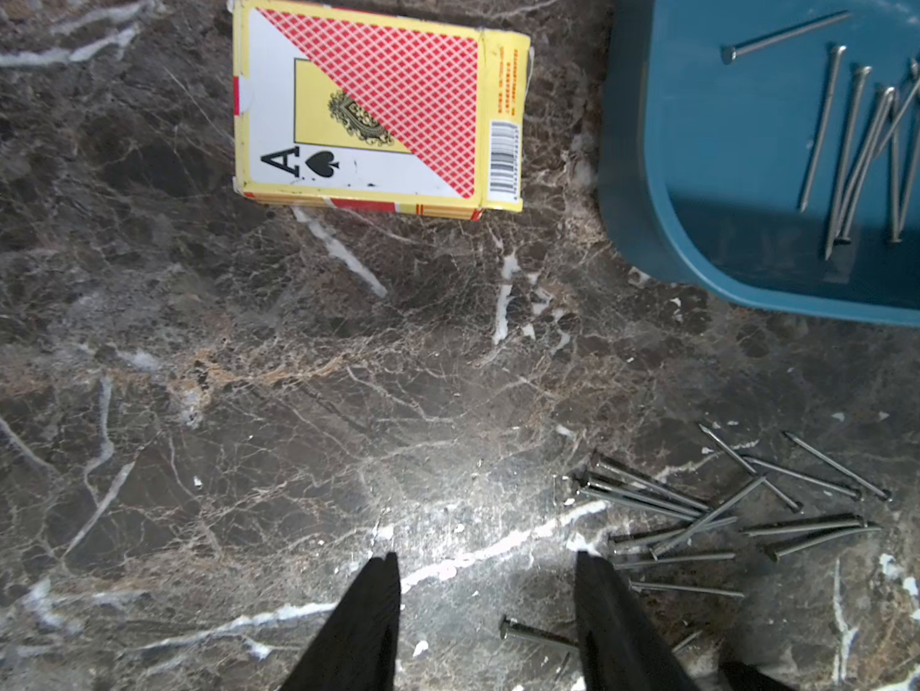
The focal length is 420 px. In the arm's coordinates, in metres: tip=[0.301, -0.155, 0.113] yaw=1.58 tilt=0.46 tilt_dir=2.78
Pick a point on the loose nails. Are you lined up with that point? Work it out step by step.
Loose nails: pixel (706, 519)
Spot straight below the gripper: (452, 446)
Gap right in the picture ≈ 0.131 m
Gap up in the picture ≈ -0.042 m
Picture right, in the arm's axes = (cos(yaw), sin(yaw)) = (cos(1.58), sin(1.58)) = (-0.009, 1.000)
Picture up, in the arm's axes = (-sin(yaw), cos(yaw)) = (-1.000, -0.009)
Move = gap right · picture right + gap up · picture up = 0.131 · (-0.009, 1.000) + (-0.042) · (-1.000, -0.009) = (0.041, 0.131) m
Goal = tip + move = (0.301, -0.155) + (0.041, 0.131) = (0.342, -0.024) m
Length of the move = √(0.041² + 0.131²) = 0.137 m
Lined up (within 0.02 m)? 0.137 ≥ 0.02, so no
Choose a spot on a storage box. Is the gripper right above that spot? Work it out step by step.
Storage box: pixel (678, 170)
Spot straight below the gripper: (452, 446)
Gap right in the picture ≈ 0.106 m
Gap up in the picture ≈ 0.120 m
Picture right, in the arm's axes = (cos(yaw), sin(yaw)) = (cos(1.58), sin(1.58)) = (-0.009, 1.000)
Picture up, in the arm's axes = (-sin(yaw), cos(yaw)) = (-1.000, -0.009)
Move = gap right · picture right + gap up · picture up = 0.106 · (-0.009, 1.000) + 0.120 · (-1.000, -0.009) = (-0.121, 0.105) m
Goal = tip + move = (0.301, -0.155) + (-0.121, 0.105) = (0.180, -0.050) m
Length of the move = √((-0.121)² + 0.105²) = 0.160 m
Lined up (within 0.02 m)? 0.160 ≥ 0.02, so no
